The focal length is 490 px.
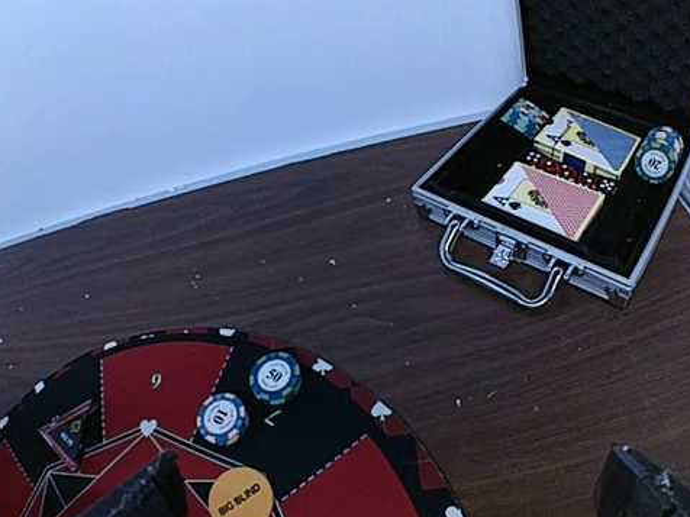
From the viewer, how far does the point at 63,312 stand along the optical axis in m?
0.485

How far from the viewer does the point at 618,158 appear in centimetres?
39.8

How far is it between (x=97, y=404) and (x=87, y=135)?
0.324m

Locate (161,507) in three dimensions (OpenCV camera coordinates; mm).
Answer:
(-38, 50, 87)

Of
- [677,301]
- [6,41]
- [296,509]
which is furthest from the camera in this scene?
[6,41]

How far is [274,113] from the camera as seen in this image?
1.745 ft

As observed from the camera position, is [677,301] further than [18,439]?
No

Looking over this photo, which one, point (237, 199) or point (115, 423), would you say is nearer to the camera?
point (115, 423)

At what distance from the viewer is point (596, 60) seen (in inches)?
16.44

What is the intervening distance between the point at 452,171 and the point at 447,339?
0.161 meters

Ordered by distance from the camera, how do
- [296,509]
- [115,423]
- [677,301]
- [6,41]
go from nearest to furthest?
1. [296,509]
2. [677,301]
3. [115,423]
4. [6,41]

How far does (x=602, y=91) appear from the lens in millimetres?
439

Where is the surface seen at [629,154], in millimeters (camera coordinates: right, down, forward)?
(264, -95, 396)

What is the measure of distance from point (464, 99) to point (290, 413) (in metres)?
0.388

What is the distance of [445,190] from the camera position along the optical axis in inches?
16.25

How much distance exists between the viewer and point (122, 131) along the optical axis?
0.532 meters

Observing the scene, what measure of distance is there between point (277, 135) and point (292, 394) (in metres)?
0.316

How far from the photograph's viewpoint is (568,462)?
27.2 cm

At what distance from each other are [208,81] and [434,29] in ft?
0.816

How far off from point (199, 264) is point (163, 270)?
4.4 centimetres

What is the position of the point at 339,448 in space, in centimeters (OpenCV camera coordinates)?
(-0.5, 12.9, 31.9)

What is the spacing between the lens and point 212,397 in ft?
1.175

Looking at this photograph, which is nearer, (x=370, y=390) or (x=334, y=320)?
(x=370, y=390)
